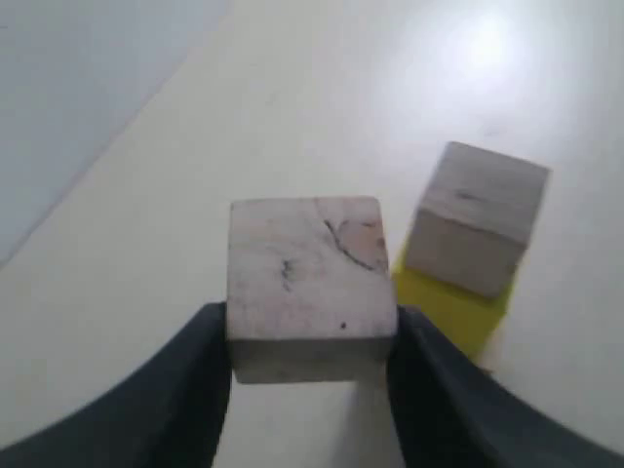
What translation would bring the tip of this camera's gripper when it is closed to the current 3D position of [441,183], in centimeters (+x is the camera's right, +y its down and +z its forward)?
(5.9, -4.5, 10.4)

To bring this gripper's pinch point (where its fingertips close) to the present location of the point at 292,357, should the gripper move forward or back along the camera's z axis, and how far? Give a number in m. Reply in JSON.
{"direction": "back", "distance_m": 0.030}

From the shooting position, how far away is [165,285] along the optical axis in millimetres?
411

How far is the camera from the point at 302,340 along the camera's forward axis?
96 millimetres

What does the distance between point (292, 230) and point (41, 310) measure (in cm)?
36.4

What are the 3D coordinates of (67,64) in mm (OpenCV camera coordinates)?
(-220, -134, 441)

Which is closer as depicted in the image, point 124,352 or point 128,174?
point 124,352

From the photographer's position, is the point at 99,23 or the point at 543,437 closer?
the point at 543,437

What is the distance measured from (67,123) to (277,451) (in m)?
0.472

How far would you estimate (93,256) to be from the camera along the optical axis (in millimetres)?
432

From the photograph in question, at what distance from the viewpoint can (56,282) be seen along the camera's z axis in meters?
0.417

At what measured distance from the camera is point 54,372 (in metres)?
0.366

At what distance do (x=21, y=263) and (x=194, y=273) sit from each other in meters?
0.156

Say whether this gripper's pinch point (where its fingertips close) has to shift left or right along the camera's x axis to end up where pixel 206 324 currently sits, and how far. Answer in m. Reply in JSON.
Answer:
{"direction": "left", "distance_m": 0.025}

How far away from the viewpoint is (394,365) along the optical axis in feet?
0.375

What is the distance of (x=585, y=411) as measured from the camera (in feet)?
1.106

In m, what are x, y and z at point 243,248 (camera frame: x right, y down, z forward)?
(-0.016, 0.009, 0.116)

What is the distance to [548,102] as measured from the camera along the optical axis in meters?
0.540

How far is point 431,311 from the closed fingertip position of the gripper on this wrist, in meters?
0.155

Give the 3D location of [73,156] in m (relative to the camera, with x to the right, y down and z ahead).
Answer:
(-0.234, -0.056, 0.479)

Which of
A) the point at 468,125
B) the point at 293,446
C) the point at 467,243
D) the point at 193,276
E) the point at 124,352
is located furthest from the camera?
the point at 468,125

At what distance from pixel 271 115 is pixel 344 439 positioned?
0.503m

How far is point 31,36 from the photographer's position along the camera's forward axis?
39.7 centimetres

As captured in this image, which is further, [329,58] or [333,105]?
[329,58]

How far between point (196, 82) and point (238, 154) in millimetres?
142

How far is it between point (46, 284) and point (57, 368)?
0.081 m

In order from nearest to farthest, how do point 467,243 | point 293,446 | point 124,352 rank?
point 293,446 < point 467,243 < point 124,352
